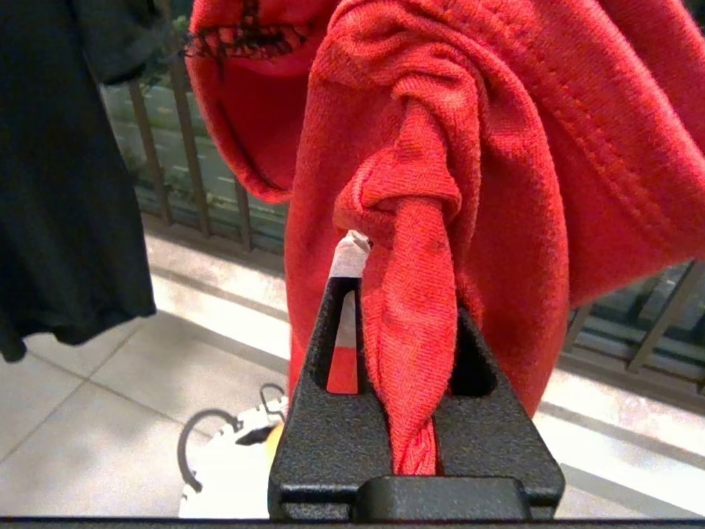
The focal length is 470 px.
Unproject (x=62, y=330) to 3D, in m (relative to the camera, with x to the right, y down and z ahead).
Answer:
(-0.442, 0.101, 0.713)

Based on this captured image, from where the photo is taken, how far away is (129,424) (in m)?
1.150

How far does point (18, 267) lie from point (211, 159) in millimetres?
553

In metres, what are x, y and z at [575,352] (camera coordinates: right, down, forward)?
(0.450, 0.178, 0.970)

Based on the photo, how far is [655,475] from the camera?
954 mm

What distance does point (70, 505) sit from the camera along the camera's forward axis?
0.998 m

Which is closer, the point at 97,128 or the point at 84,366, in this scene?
the point at 97,128

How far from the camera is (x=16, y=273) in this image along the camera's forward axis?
62.1 cm

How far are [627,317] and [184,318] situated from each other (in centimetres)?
108.7

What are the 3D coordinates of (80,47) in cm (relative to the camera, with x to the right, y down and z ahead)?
(-30.7, -24.4, 52.8)

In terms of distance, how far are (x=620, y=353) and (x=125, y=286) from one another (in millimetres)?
920

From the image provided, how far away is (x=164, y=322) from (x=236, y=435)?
0.673 metres

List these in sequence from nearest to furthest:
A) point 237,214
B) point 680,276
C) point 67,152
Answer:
point 67,152 → point 680,276 → point 237,214

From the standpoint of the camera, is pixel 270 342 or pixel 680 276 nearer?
pixel 680 276

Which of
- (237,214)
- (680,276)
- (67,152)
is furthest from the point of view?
(237,214)

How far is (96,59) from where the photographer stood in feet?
1.743

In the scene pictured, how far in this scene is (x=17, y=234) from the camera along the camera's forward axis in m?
0.587

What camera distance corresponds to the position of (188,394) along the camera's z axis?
3.996 ft

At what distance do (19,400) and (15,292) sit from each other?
2.442 ft

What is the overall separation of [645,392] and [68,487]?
1.215m

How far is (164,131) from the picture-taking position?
1095mm

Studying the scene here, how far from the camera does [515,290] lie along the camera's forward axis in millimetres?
134

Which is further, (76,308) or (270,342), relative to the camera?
(270,342)
